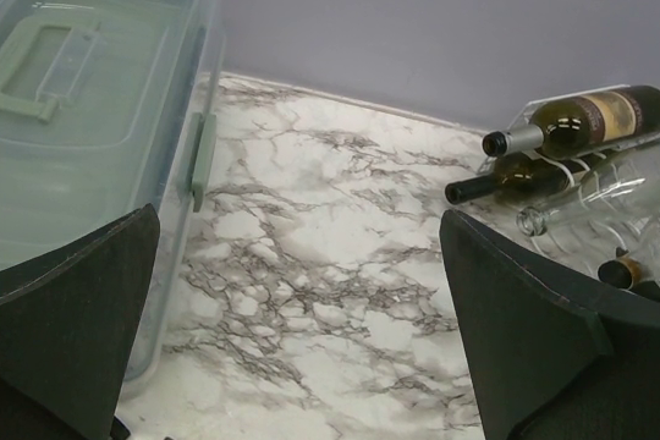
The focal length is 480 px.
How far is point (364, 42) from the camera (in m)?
0.676
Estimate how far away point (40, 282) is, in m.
0.089
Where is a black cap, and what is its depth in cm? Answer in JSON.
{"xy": [614, 273], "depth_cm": 45.1}
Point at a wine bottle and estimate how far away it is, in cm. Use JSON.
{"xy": [567, 126], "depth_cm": 55.5}
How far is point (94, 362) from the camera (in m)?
0.108
